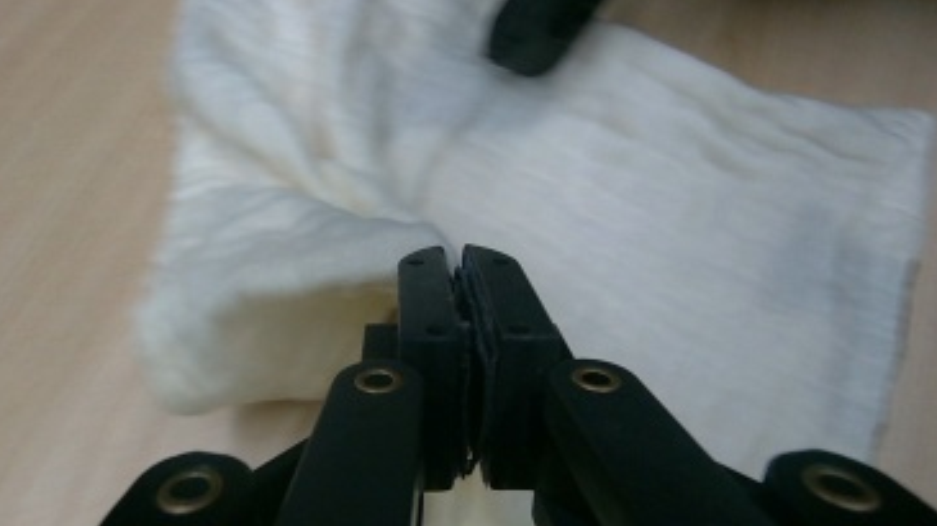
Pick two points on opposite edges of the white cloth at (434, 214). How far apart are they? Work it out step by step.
True span: about 23.3 cm
Edge pixels: (176, 186), (911, 266)
Span in pixels = sqrt((911 - 176)^2 + (266 - 186)^2) = 739 px
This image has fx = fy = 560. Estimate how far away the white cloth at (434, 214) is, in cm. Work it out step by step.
Depth = focal length * true span / span in pixels = 560 * 23.3 / 739 = 17.7 cm
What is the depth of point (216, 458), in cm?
6.4
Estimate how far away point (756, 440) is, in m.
0.153
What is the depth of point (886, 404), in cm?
15.5
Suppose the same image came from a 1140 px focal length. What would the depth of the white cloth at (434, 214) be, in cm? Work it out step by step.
Depth = focal length * true span / span in pixels = 1140 * 23.3 / 739 = 35.9 cm
